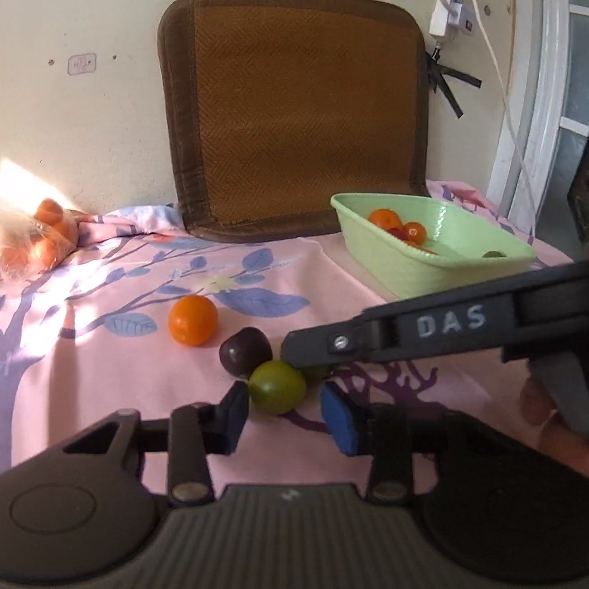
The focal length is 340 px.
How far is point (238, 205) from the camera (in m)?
0.411
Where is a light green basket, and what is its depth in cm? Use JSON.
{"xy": [459, 236], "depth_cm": 35.9}
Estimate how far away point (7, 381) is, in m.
0.155
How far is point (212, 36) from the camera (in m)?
0.279
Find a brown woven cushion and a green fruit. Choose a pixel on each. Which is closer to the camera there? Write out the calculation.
Brown woven cushion: pixel (295, 103), depth ≈ 36.7 cm
Green fruit: pixel (277, 387), depth ≈ 15.5 cm
Comparison: 15.5 < 36.7
Closer: green fruit
